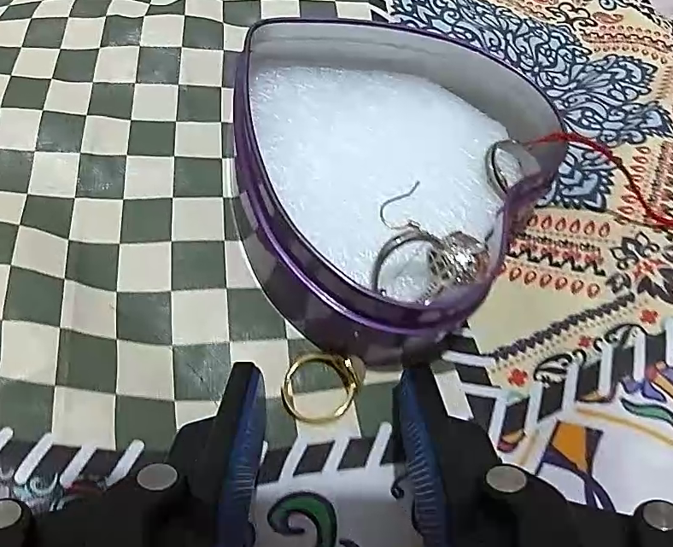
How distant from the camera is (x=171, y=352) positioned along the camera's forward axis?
127mm

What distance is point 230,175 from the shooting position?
155 mm

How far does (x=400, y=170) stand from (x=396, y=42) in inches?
2.00

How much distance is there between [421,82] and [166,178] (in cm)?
8.8

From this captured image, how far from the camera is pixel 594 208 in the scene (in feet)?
0.514

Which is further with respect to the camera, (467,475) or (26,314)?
(26,314)

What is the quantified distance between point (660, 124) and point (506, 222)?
102 millimetres

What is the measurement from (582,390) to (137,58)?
16.9 cm

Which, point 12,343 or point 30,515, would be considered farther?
point 12,343

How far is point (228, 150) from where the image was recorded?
159mm

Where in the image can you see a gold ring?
(321, 381)

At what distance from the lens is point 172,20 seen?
0.543 feet

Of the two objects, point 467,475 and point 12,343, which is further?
point 12,343

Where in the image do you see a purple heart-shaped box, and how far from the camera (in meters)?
(286,286), 0.128 meters

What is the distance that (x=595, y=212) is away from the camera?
0.155 metres

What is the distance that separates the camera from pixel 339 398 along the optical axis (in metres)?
0.129

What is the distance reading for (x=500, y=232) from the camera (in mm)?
123

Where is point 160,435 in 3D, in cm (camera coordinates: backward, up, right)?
(-11.4, -3.8, -4.1)

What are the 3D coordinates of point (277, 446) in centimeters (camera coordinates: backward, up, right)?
(-11.9, -4.1, -1.4)
